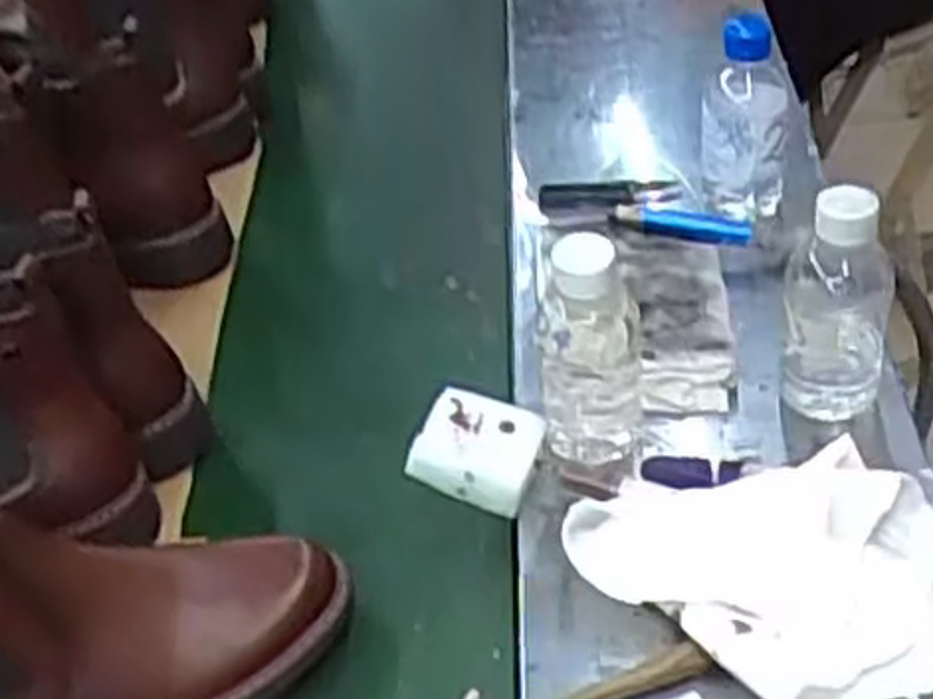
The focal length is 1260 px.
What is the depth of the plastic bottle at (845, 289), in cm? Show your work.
Endpoints: (840, 183), (834, 423)
Actual size ≈ 13.1 cm
Size in the image = √((840 − 834)² + (423 − 183)²) = 240 px
Depth = focal length × actual size ÷ size in the image = 1260 × 13.1 ÷ 240 = 68.8 cm
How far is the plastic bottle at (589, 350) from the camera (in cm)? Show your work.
Endpoints: (586, 231), (593, 468)
Actual size ≈ 12.6 cm
Size in the image = √((593 − 586)² + (468 − 231)²) = 237 px
Depth = focal length × actual size ÷ size in the image = 1260 × 12.6 ÷ 237 = 67.0 cm
